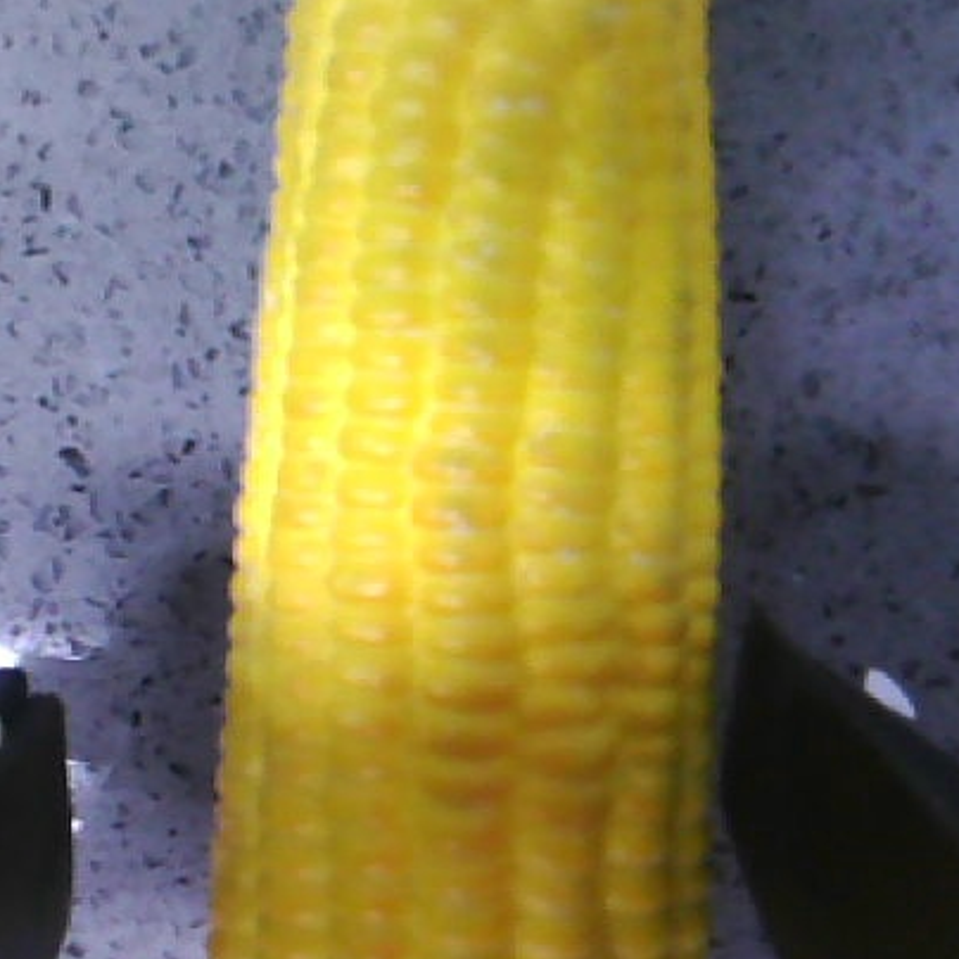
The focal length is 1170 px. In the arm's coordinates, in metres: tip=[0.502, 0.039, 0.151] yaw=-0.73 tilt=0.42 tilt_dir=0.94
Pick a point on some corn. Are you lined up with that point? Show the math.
Corn: pixel (461, 832)
Where the gripper would land: (397, 744)
Error right in the picture ≈ 0.006 m
Error up in the picture ≈ -0.004 m
Picture right, in the arm's axes = (cos(yaw), sin(yaw)) = (cos(-0.73), sin(-0.73)) = (0.745, -0.667)
Picture up, in the arm's axes = (-sin(yaw), cos(yaw)) = (0.667, 0.745)
Move = error right · picture right + error up · picture up = 0.006 · (0.745, -0.667) + (-0.004) · (0.667, 0.745) = (0.002, -0.007) m
Target = tip + move = (0.502, 0.039) + (0.002, -0.007) = (0.504, 0.032) m
Distance to move = √(0.002² + (-0.007)²) = 0.007 m
Lined up (within 0.02 m)? 0.007 < 0.02, so yes
